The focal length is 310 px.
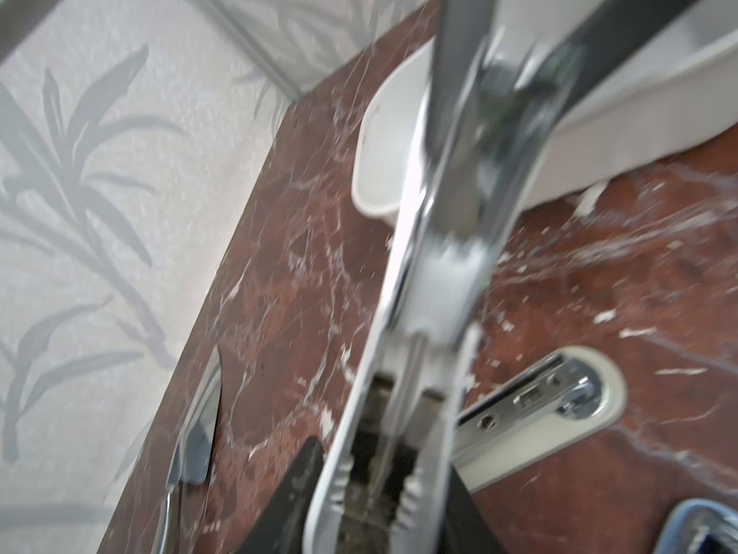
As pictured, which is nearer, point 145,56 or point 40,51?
point 40,51

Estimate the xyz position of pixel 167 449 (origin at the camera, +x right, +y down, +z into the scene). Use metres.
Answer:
(-0.261, 0.209, 0.405)

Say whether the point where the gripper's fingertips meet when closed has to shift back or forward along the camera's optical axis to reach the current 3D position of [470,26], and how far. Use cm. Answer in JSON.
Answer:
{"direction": "back", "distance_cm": 4.0}

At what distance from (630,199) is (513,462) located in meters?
0.152

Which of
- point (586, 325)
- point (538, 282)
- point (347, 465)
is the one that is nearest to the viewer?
point (347, 465)

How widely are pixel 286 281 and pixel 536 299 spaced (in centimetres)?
28.8

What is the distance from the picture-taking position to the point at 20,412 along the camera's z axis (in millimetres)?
404

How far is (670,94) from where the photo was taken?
0.136 metres

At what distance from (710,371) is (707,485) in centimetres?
4.2

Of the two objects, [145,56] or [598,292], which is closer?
[598,292]

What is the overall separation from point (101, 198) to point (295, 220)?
0.317 meters

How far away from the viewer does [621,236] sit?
0.567ft

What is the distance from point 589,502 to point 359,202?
0.672ft

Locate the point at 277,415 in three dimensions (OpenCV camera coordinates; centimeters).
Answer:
(-8.7, 12.3, 29.6)

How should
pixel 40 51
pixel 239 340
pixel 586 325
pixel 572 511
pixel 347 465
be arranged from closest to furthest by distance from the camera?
pixel 347 465 → pixel 572 511 → pixel 586 325 → pixel 239 340 → pixel 40 51

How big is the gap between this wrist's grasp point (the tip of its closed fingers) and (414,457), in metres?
0.031

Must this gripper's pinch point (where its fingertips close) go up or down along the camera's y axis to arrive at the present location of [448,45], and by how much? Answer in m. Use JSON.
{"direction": "up", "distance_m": 0.090}

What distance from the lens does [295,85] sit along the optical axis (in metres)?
0.734

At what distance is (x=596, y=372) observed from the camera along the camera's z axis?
5.86 inches

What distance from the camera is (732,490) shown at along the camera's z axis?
116mm

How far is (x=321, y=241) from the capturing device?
0.376m

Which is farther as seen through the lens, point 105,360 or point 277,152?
point 277,152

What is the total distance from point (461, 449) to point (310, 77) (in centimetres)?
77.5

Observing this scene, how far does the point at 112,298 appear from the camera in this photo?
1.584ft

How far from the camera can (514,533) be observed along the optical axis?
0.150 meters

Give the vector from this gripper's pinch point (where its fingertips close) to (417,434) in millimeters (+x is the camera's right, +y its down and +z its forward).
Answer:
(11, -18, -26)

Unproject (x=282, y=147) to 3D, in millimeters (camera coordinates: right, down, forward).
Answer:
(-170, -238, 611)
